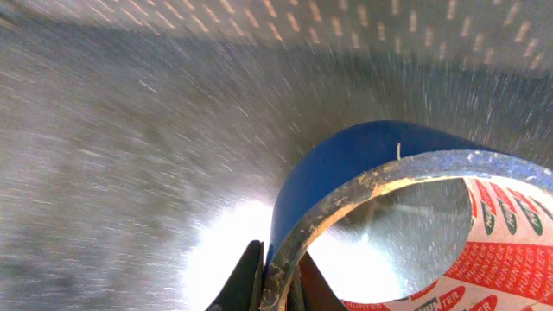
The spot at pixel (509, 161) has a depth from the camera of 6.6 centimeters.
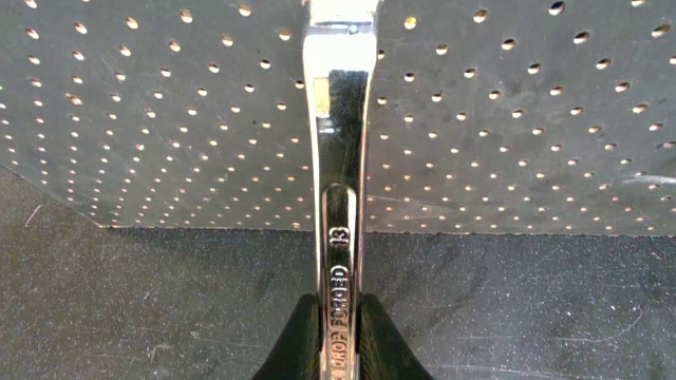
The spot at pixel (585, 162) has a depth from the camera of 18.9 centimeters.
